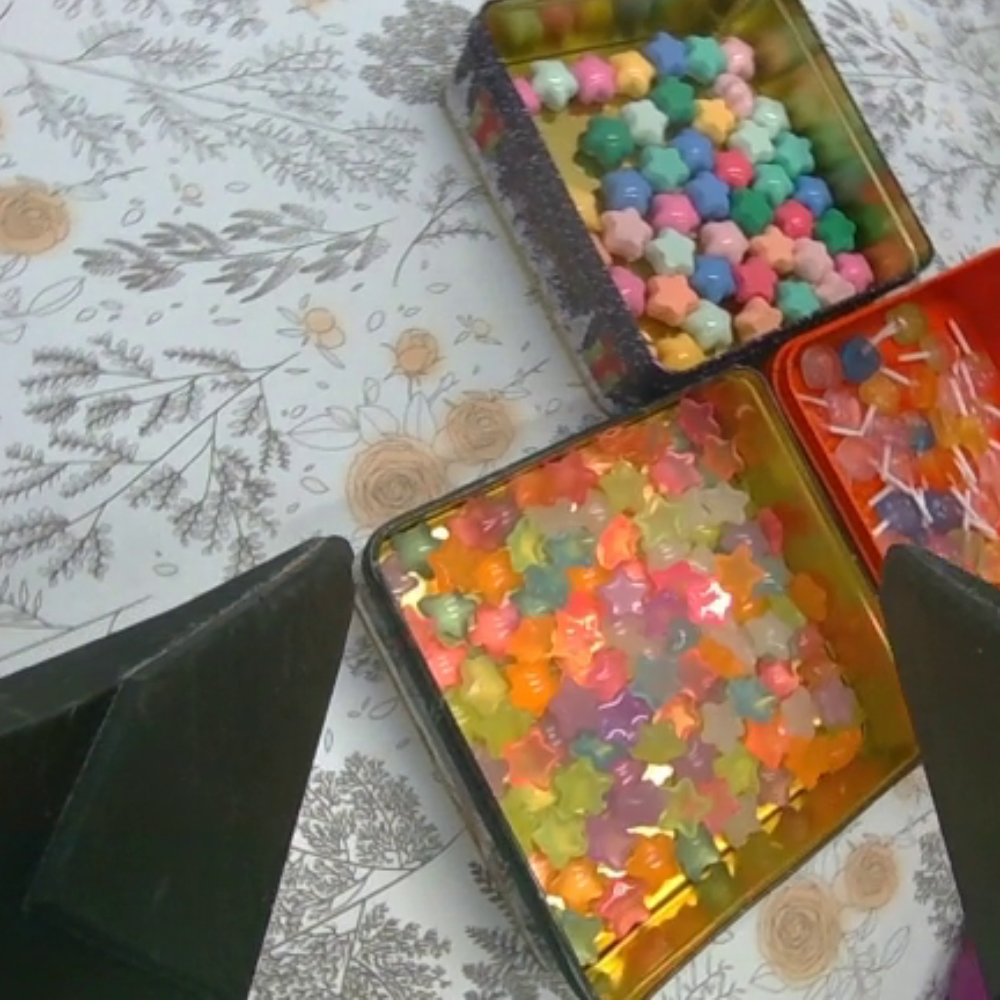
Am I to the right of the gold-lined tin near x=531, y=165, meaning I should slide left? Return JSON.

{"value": true}

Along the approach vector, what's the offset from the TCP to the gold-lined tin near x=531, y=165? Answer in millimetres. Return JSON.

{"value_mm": 233}

